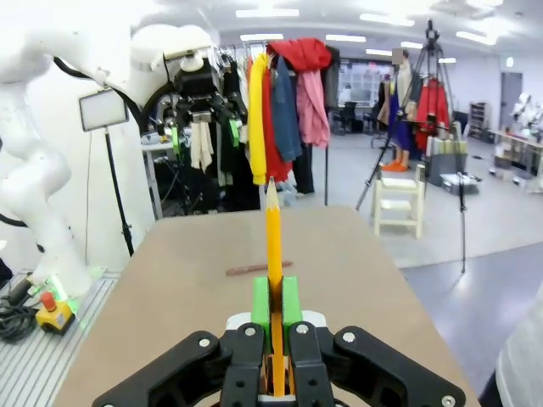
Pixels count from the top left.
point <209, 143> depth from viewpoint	2.09 m.
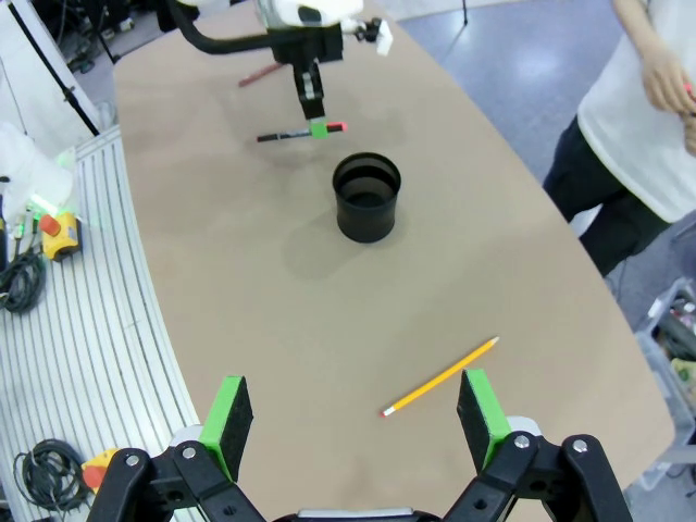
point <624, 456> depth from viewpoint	0.42 m.
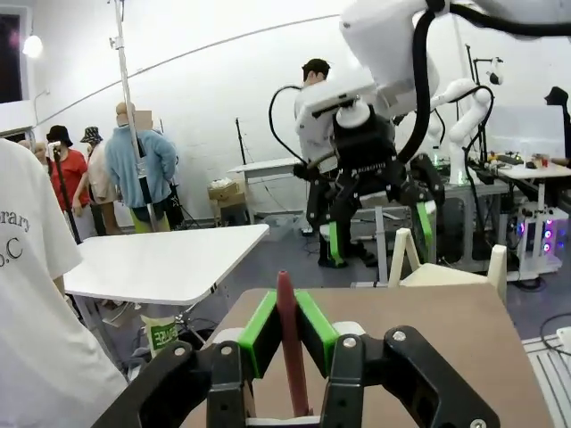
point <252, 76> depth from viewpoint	3.90 m.
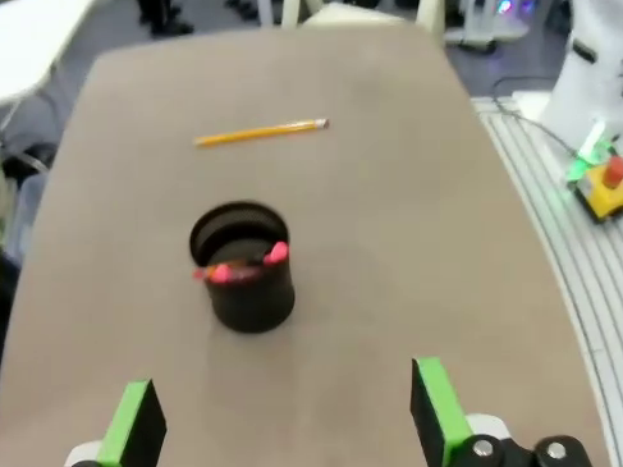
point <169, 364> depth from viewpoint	0.41 m.
